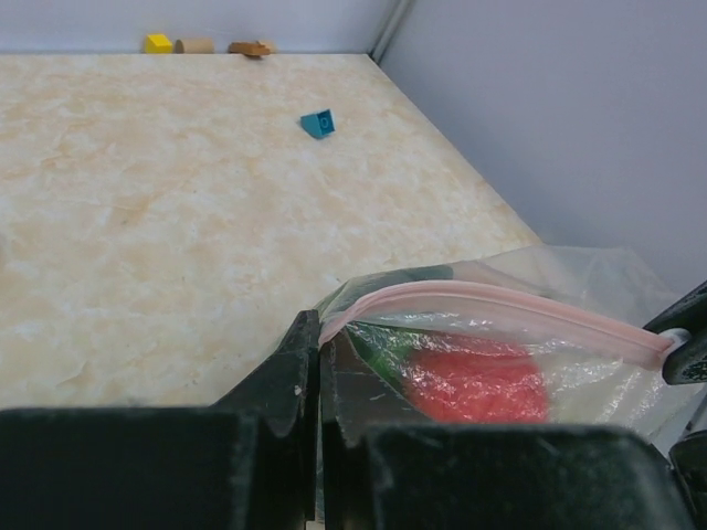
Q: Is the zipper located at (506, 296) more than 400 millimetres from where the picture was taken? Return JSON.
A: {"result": false}
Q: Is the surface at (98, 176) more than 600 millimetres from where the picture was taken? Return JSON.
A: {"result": false}
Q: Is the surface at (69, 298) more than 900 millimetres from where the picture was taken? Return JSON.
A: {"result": false}
